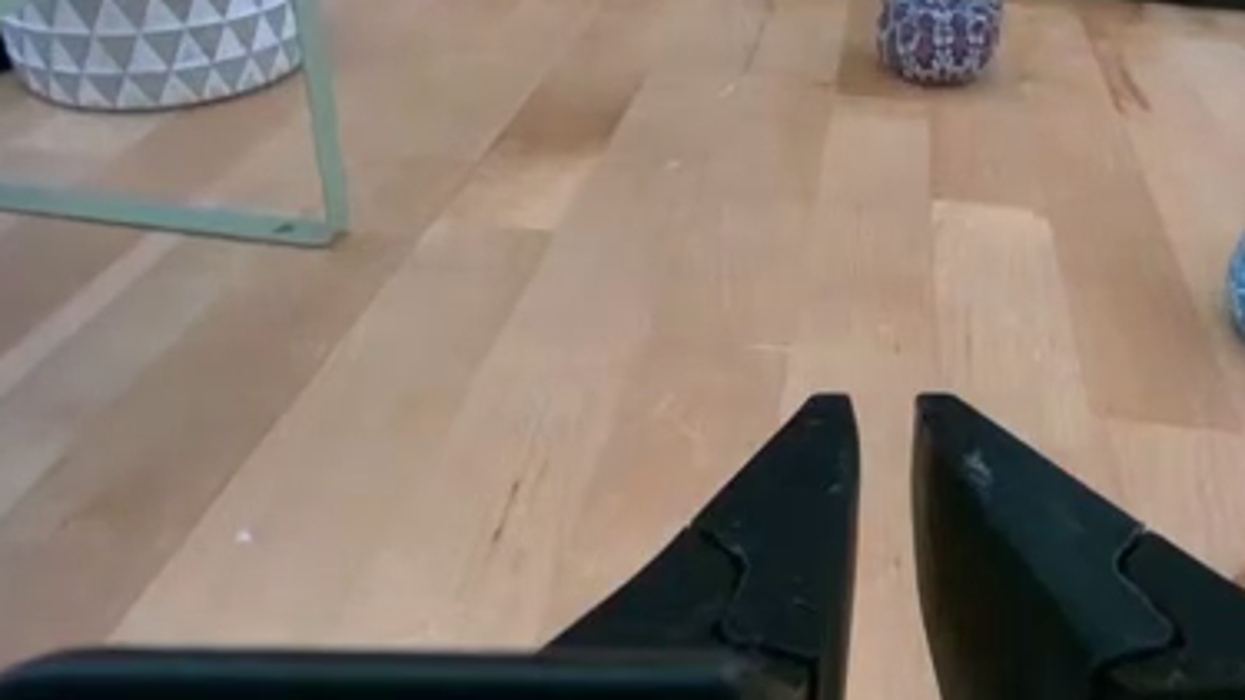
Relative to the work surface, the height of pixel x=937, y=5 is 0.05m.
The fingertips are 0.14m off the work surface.
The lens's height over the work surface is 0.21m.
